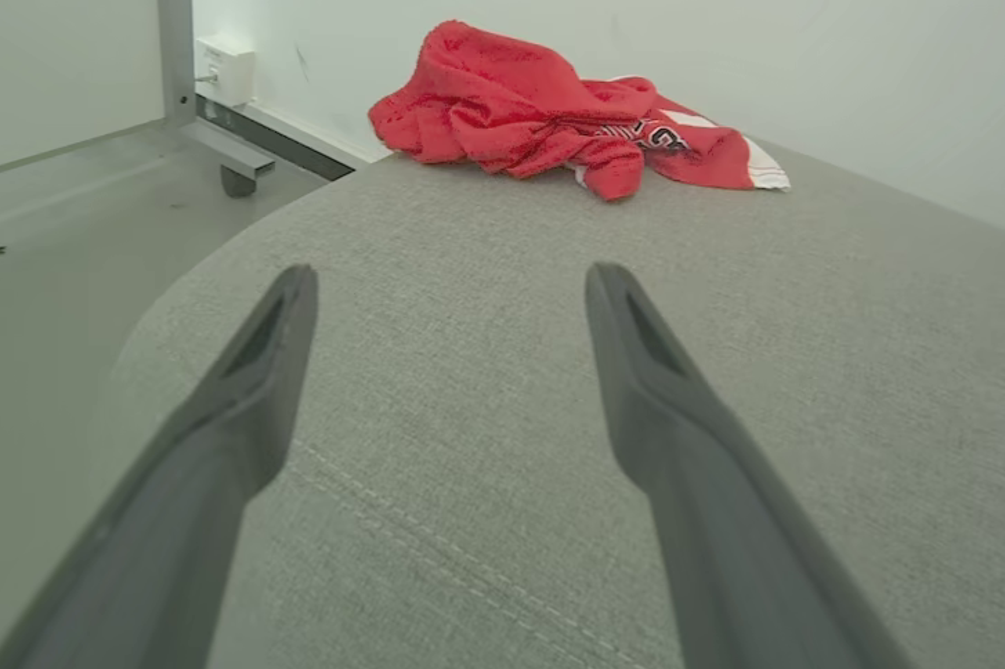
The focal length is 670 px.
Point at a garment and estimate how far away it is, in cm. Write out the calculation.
Position in the image: (494, 105)
Endpoints: (408, 82), (761, 187)
Apparent span = √((761 − 408)² + (187 − 82)²) = 368 px
Real span ≈ 24.2 cm
Depth = focal length × real span ÷ apparent span = 670 × 24.2 ÷ 368 = 44.1 cm
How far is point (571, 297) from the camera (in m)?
0.324
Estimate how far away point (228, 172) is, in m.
0.984
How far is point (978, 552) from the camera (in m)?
0.235
